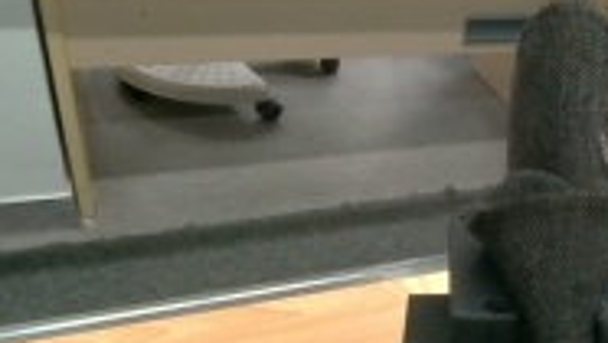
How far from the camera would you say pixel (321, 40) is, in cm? 146.2 cm
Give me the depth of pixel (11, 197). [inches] 57.1 in
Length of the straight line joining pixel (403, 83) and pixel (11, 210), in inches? 43.9 in
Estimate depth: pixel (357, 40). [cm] 148.0 cm
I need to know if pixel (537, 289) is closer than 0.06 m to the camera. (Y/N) N
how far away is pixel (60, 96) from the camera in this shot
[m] 1.379 m
